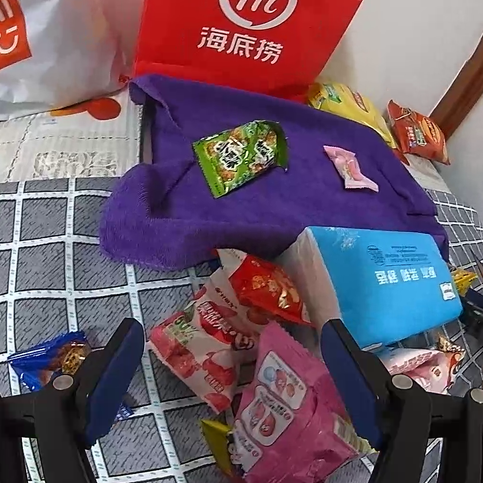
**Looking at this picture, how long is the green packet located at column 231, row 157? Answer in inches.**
3.2 inches

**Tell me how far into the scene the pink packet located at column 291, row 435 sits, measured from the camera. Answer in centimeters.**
11.0 centimeters

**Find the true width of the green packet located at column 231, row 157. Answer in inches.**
1.9 inches

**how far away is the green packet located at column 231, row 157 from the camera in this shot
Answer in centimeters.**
24.5 centimeters

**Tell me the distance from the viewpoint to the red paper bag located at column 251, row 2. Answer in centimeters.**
22.8 centimeters

